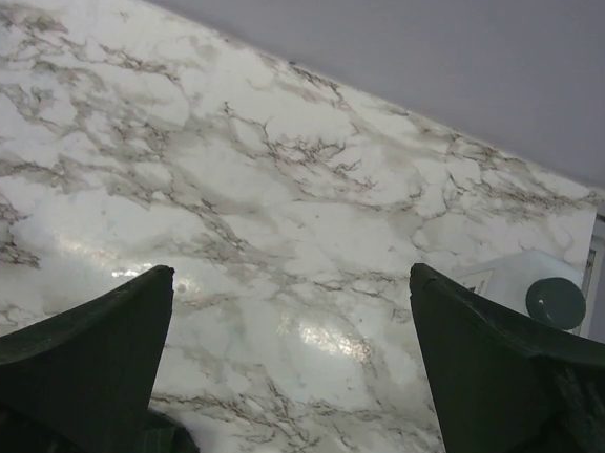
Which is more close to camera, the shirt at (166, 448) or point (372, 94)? The shirt at (166, 448)
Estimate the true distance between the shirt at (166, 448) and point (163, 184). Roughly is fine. ~10 inches
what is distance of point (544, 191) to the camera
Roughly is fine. ~19 inches
